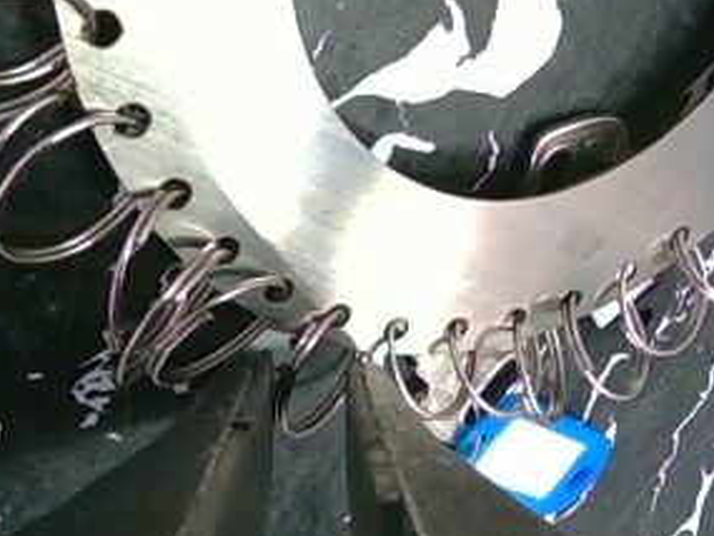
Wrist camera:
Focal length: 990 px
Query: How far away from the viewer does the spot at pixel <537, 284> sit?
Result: That's 165 millimeters.
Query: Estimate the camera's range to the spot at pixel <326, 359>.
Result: 154 millimeters from the camera.
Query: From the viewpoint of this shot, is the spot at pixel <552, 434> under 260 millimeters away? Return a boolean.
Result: true
